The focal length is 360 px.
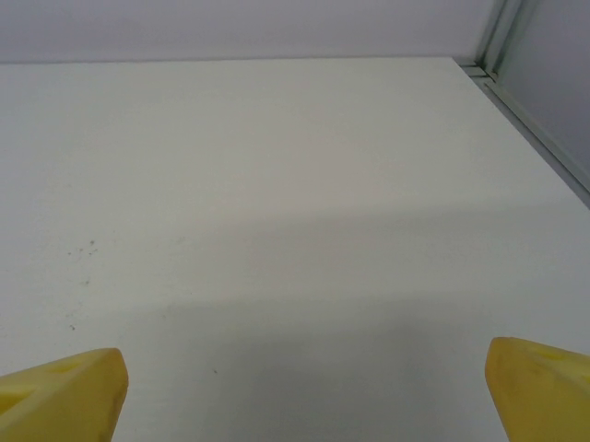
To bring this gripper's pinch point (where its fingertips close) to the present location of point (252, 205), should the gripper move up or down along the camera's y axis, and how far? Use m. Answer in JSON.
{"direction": "up", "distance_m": 0.046}

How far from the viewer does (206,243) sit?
0.733 ft

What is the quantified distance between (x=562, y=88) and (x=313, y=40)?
0.269 metres

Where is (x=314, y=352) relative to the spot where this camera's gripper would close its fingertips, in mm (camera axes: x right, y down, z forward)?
(8, 30, 87)

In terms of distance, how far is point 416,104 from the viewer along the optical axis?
345 mm

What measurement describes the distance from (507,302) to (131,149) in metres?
0.281

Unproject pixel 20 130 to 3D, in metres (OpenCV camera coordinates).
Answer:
(-0.227, -0.074, 0.293)

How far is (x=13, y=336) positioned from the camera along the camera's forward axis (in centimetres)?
17.9

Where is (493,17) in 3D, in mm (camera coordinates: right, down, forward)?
(217, -225, 393)

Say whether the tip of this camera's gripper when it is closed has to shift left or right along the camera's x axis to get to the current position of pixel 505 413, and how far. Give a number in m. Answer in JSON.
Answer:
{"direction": "right", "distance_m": 0.050}

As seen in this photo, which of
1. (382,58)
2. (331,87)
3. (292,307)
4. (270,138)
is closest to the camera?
(292,307)

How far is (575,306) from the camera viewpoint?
0.668ft

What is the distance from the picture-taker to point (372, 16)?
388 mm

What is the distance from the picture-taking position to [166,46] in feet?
1.324

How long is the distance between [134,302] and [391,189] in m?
0.185

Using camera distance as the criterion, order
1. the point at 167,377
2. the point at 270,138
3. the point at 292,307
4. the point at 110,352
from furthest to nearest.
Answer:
the point at 270,138, the point at 292,307, the point at 167,377, the point at 110,352

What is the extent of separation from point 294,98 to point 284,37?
0.357 feet

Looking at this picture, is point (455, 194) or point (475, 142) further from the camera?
point (475, 142)

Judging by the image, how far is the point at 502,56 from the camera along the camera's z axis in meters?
0.426

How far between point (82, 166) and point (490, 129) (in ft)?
1.121

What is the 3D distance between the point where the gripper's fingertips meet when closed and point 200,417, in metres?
0.094

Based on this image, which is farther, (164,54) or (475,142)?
(164,54)

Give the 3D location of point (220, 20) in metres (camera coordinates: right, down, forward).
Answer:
(-0.083, -0.217, 0.387)

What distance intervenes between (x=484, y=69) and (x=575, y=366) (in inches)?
17.59

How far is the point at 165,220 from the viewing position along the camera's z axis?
9.25 inches

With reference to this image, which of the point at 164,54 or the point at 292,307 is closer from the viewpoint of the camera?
the point at 292,307

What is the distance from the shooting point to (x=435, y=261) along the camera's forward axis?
221 mm
